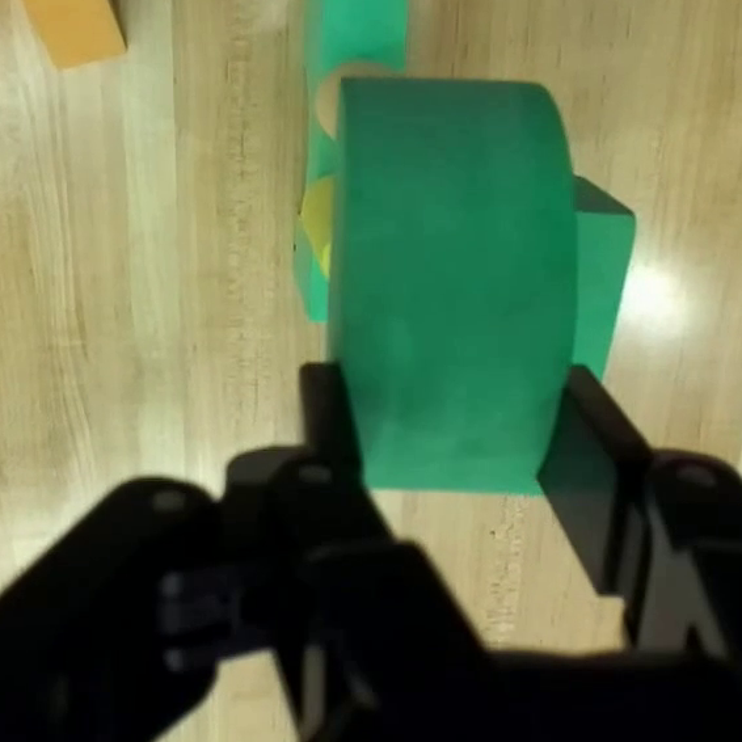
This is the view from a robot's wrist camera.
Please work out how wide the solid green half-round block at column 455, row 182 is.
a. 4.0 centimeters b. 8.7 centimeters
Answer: a. 4.0 centimeters
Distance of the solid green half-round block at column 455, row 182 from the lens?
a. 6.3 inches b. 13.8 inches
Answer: a. 6.3 inches
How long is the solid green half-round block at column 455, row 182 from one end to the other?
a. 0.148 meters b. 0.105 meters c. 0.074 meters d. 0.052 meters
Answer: c. 0.074 meters
